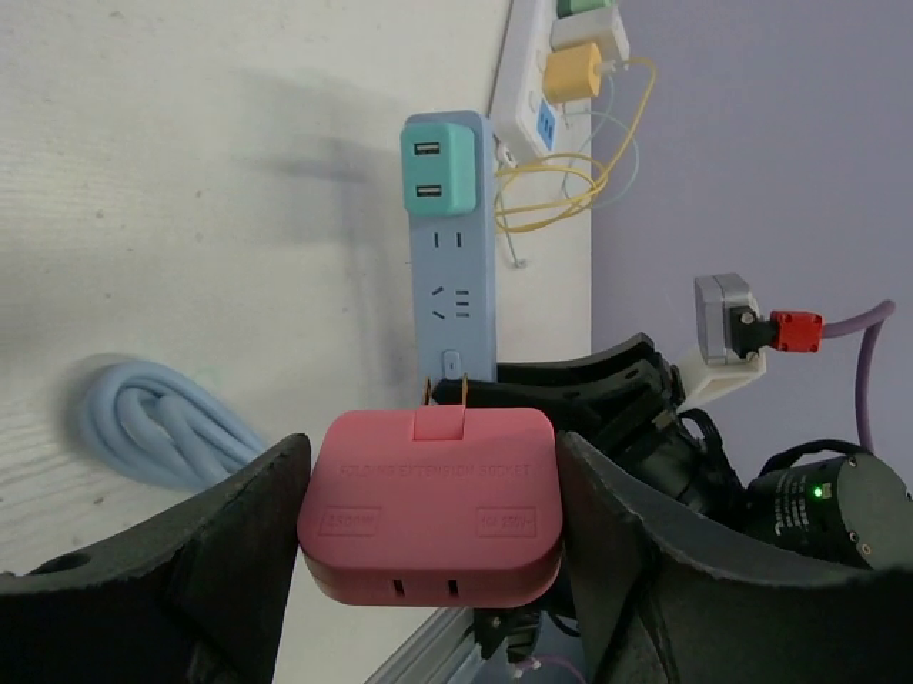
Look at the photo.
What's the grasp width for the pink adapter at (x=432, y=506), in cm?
5.8 centimeters
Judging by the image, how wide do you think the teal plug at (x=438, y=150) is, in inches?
1.3 inches
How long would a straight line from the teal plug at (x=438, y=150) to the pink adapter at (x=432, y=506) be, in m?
0.166 meters
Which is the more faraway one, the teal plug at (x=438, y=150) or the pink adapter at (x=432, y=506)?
the teal plug
